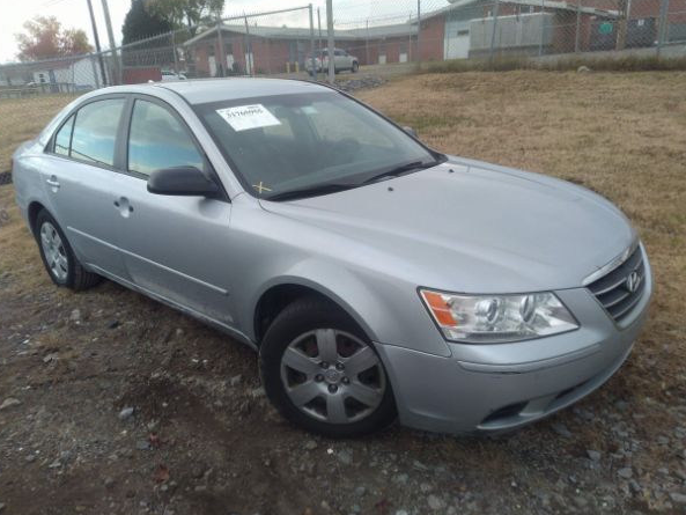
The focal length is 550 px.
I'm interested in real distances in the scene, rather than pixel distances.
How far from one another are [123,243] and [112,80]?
11355 millimetres

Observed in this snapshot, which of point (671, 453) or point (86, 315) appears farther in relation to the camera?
point (86, 315)

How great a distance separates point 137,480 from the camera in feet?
7.89

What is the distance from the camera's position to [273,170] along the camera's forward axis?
287cm

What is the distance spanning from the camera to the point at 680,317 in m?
3.40

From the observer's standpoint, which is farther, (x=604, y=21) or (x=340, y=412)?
(x=604, y=21)

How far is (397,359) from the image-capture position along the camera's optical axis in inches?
84.3

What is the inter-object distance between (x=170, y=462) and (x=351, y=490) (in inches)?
33.4

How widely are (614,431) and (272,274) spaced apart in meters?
1.72

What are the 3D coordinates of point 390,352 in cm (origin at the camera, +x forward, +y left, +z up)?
(215, -18, -37)

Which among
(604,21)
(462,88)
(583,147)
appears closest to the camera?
(583,147)

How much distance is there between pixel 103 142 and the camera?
12.0ft

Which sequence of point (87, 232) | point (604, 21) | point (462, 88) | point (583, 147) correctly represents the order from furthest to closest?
point (604, 21), point (462, 88), point (583, 147), point (87, 232)

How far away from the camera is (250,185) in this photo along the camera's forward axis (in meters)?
2.74

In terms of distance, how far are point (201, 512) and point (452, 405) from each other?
3.62ft

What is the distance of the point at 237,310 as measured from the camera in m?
2.77

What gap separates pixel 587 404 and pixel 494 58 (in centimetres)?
1354

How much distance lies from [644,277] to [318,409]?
168 centimetres

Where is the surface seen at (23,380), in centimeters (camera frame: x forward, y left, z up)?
(328, 192, -74)

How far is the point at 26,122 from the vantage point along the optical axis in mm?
14265

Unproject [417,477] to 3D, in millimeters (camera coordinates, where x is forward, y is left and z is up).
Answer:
(2338, -315, -936)

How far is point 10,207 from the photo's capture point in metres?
7.79
